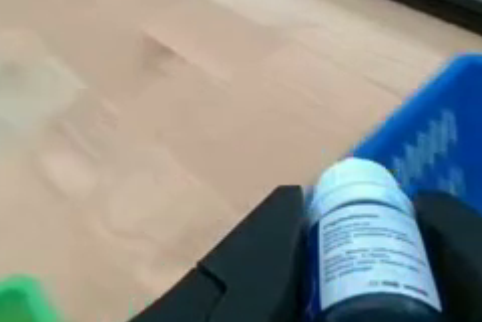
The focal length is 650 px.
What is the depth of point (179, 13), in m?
0.395
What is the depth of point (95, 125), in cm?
31.8
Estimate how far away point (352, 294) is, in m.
0.075
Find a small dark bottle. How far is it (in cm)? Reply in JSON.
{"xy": [364, 278], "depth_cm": 7.7}
